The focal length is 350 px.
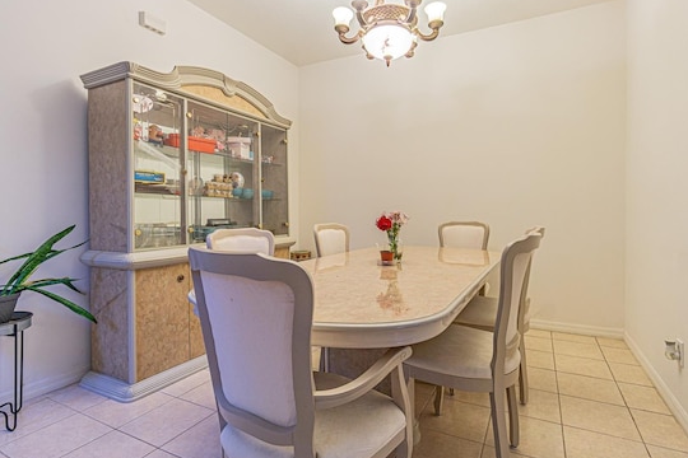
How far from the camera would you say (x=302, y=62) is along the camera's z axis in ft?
13.9

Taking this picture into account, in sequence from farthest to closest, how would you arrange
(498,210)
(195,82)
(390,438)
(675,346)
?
1. (498,210)
2. (195,82)
3. (675,346)
4. (390,438)

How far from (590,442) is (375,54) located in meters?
2.40

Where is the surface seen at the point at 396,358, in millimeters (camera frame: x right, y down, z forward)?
(155, 371, 1018)

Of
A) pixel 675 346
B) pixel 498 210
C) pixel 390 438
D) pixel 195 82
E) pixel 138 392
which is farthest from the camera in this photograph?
pixel 498 210

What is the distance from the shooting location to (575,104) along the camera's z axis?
115 inches

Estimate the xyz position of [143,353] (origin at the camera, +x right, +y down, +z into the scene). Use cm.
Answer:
(-120, 75, 224)

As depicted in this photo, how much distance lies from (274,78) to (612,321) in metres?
4.10

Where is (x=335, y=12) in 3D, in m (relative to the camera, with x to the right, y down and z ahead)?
(-0.04, -1.32, 2.11)

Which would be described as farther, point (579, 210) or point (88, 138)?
point (579, 210)

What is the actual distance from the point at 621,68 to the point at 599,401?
103 inches

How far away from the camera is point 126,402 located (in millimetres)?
2141

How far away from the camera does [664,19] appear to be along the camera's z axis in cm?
191

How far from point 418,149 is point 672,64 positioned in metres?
2.09

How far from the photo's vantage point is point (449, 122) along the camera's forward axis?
11.3 feet

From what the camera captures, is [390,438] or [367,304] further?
[367,304]

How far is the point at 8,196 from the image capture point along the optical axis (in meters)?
2.12

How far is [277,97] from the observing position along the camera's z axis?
13.3 ft

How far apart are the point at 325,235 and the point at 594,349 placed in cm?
227

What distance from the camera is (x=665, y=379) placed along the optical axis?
1904 millimetres

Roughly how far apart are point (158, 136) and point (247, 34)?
5.84 feet

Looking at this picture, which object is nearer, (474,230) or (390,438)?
(390,438)

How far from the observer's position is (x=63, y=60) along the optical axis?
230 centimetres
